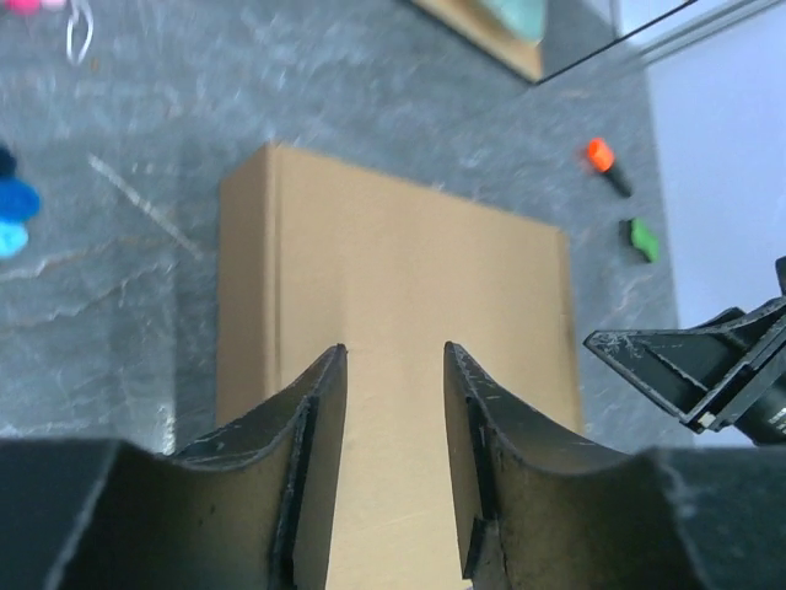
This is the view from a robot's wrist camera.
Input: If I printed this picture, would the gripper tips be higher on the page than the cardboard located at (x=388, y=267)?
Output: No
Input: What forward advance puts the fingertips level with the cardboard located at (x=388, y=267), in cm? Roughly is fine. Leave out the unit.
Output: 10
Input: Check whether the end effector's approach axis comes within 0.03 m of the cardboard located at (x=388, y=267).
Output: No
